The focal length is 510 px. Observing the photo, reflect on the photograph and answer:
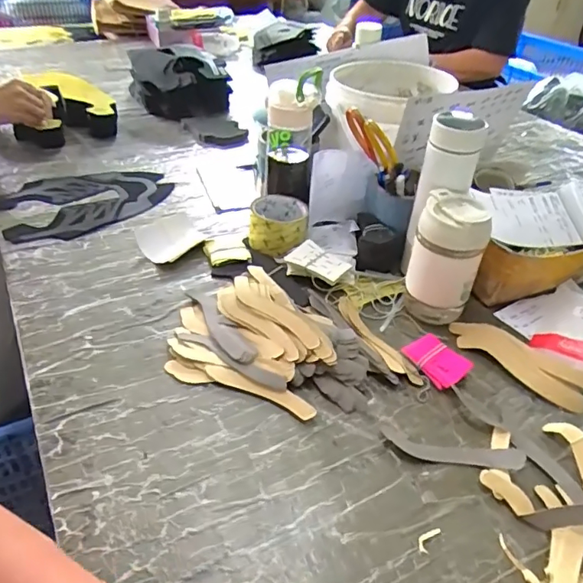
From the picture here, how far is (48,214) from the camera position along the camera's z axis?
0.848m

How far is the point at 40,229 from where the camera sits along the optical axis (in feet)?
2.655

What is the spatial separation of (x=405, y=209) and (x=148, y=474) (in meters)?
0.478

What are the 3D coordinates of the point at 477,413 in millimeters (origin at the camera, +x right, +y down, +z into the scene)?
(200, 131, 552)

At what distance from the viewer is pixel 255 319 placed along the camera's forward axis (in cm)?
62.1

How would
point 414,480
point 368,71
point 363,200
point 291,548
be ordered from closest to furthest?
point 291,548 < point 414,480 < point 363,200 < point 368,71

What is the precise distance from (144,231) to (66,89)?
658mm

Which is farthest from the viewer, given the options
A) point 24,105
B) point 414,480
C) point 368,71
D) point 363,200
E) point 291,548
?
point 24,105

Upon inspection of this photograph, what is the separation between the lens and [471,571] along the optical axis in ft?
1.385

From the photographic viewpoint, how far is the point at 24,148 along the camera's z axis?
1104 mm

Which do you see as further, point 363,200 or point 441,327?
point 363,200

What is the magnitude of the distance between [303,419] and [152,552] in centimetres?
18.7

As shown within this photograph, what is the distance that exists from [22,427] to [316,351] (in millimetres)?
443

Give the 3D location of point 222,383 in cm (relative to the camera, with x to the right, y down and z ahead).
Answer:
(-7.7, 10.2, 56.7)

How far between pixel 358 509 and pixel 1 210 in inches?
29.06

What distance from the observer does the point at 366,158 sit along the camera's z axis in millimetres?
753

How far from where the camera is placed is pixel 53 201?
89.0 cm

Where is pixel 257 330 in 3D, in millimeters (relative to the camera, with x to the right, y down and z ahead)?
(-41, 47, 611)

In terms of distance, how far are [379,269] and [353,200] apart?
133 millimetres

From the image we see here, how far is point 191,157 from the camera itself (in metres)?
1.057

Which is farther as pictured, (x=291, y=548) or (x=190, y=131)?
(x=190, y=131)

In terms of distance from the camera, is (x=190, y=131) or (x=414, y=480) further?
(x=190, y=131)

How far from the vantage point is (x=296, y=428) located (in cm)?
52.7
